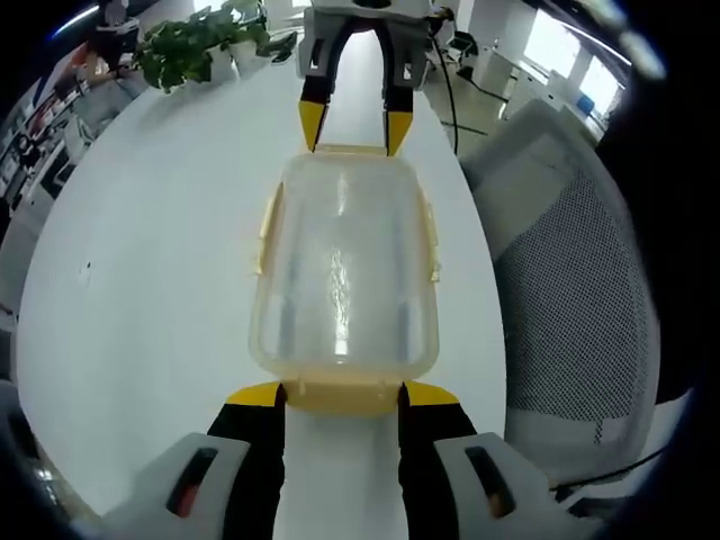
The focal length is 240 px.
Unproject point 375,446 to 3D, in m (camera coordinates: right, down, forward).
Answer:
(0.021, 0.152, 0.169)

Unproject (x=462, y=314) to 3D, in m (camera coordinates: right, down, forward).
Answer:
(0.113, 0.042, 0.222)

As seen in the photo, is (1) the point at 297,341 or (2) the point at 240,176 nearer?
(1) the point at 297,341

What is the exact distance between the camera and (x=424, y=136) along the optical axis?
338mm

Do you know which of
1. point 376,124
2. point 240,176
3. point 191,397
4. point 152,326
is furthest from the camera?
point 376,124

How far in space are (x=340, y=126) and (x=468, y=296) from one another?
0.31 meters

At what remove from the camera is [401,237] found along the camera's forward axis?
20.6cm

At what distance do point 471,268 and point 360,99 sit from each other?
379 mm

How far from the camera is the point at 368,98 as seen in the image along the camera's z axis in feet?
1.26

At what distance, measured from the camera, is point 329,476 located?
15.5 cm

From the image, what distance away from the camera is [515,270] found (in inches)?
9.97

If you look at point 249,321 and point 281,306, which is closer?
point 281,306

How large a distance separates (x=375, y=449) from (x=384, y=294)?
0.460ft

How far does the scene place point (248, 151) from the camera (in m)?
0.30

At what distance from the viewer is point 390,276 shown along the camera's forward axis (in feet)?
0.64

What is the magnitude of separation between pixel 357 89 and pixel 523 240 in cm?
43.7

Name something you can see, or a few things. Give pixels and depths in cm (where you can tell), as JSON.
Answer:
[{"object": "white desk", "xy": [146, 304]}, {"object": "potted plant", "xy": [196, 46]}, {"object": "end latch", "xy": [342, 396], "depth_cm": 11.6}, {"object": "yellow side latches", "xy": [431, 237]}, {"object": "mesh chair", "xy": [575, 294]}, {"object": "clear plastic food container", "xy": [342, 270]}]

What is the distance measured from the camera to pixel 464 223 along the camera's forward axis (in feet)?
0.88
